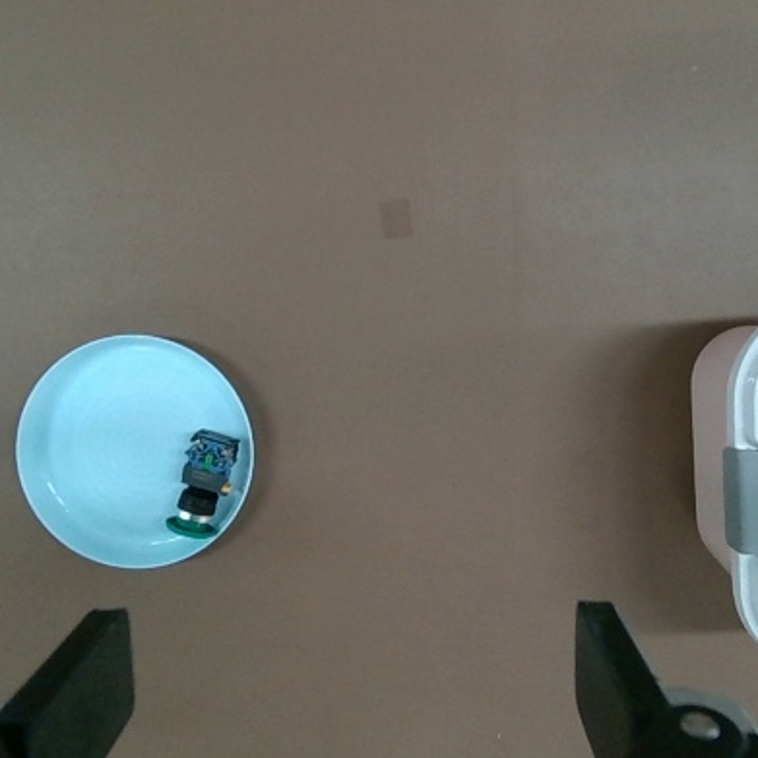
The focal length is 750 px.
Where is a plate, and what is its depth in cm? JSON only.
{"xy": [113, 413], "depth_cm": 59.8}
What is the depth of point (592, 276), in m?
0.598
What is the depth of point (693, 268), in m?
0.599
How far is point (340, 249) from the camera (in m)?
0.595
